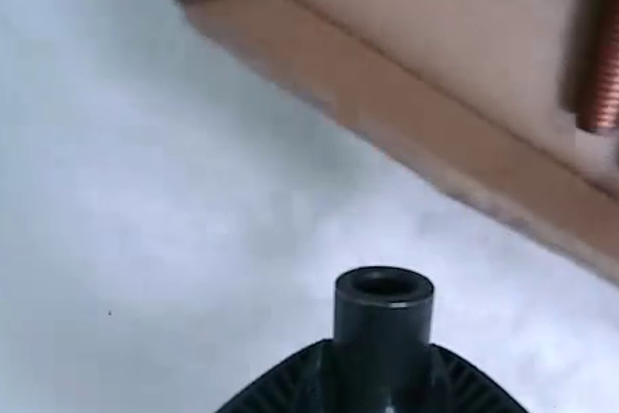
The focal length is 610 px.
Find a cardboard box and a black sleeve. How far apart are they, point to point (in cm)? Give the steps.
Cardboard box: pixel (490, 182), depth ≈ 10.8 cm
Black sleeve: pixel (383, 315), depth ≈ 11.4 cm
Gap across the image ≈ 3.1 cm
Depth gap = 11.4 - 10.8 = 0.6 cm
Straight-line distance = √(gap across the image² + depth gap²) = √(3.1² + 0.6²) = 3.2 cm
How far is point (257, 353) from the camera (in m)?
0.18
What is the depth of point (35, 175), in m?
0.15
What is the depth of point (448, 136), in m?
0.11
